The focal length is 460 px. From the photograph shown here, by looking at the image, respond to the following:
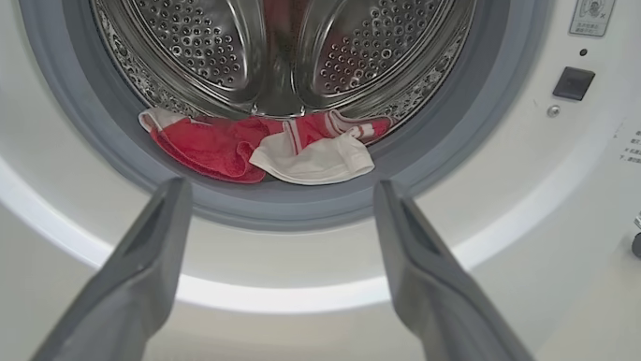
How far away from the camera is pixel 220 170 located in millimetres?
378

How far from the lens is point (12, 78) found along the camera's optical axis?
30.6 centimetres

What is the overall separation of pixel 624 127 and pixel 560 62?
69 mm

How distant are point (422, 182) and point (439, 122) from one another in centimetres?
5.3

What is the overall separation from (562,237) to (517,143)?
0.10 meters

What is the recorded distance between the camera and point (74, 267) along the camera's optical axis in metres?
0.38

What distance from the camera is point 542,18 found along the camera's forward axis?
309 mm

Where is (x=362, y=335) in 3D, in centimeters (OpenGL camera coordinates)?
(4.2, -15.8, -47.9)

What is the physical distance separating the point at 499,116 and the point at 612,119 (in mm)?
76

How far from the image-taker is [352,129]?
39.7cm

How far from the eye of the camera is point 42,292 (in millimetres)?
388

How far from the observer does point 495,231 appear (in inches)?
15.47

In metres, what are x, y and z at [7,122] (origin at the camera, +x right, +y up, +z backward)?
(-0.237, 0.043, -0.325)

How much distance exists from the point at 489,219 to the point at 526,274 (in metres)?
0.08

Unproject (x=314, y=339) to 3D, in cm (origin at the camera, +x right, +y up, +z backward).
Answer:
(-0.6, -16.4, -48.1)

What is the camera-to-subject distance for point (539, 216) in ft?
1.25

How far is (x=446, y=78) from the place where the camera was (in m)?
0.35

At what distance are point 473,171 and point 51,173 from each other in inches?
13.40
